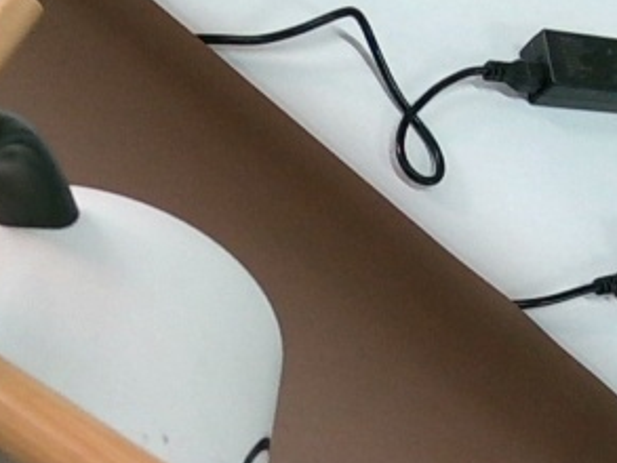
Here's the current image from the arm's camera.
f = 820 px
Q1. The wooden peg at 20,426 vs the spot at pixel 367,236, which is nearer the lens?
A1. wooden peg at 20,426

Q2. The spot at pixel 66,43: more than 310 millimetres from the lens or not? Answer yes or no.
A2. Yes

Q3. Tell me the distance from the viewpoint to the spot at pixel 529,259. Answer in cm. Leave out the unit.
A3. 56.6

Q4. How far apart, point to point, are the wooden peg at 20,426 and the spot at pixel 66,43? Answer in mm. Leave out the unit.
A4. 420

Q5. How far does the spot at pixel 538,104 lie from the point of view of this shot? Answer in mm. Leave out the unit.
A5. 618

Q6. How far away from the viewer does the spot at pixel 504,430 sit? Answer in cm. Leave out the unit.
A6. 49.4

